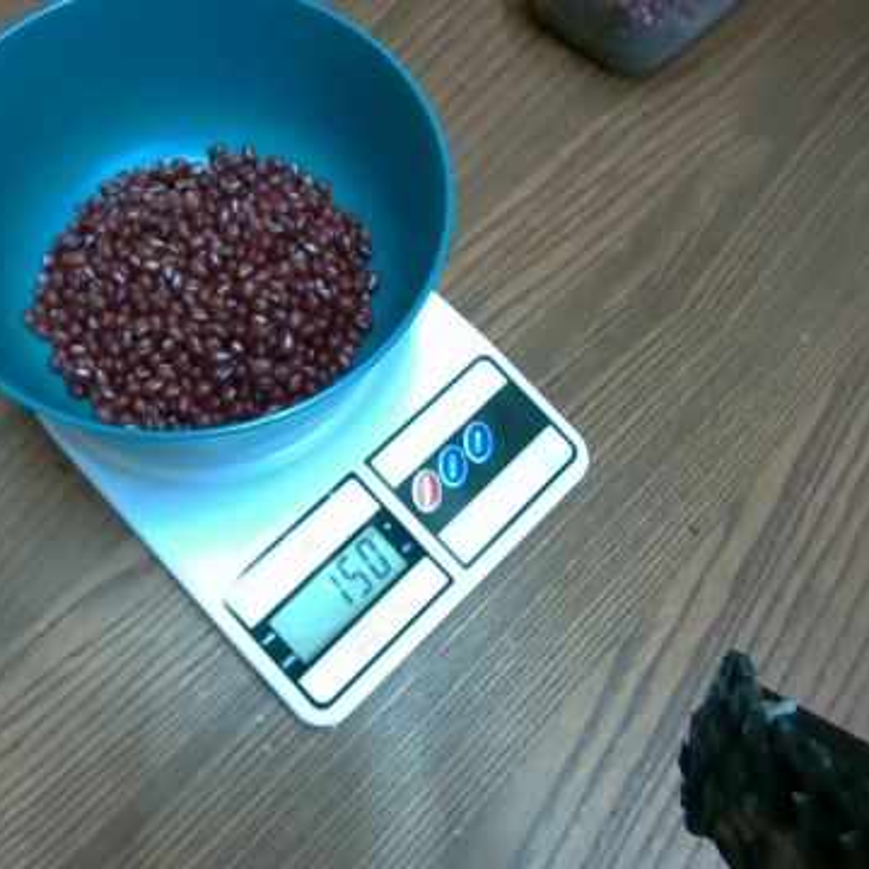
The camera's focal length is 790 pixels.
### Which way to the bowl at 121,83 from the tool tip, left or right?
Left.

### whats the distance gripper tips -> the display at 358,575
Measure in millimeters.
Roughly 194 mm.

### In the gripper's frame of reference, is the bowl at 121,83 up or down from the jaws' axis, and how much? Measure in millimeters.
Up by 63 mm.

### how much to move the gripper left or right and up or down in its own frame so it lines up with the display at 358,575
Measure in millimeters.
Right by 8 mm and down by 100 mm.

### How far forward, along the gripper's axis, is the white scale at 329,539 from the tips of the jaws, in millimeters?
Roughly 174 mm.

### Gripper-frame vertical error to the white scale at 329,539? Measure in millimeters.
Down by 90 mm.

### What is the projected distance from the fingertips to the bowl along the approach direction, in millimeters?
Roughly 246 mm.

